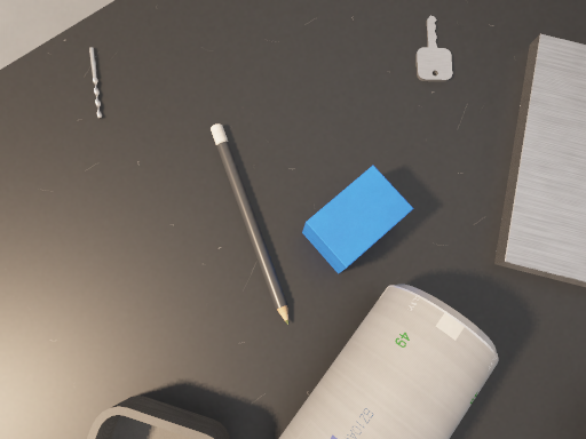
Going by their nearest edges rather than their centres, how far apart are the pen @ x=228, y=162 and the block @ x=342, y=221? around 23mm
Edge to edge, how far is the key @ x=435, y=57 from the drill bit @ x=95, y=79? around 207mm
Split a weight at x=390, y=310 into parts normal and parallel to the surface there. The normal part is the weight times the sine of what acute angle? around 31°
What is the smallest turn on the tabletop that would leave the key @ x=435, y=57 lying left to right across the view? around 89°
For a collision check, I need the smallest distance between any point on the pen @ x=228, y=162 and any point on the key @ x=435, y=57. around 133mm
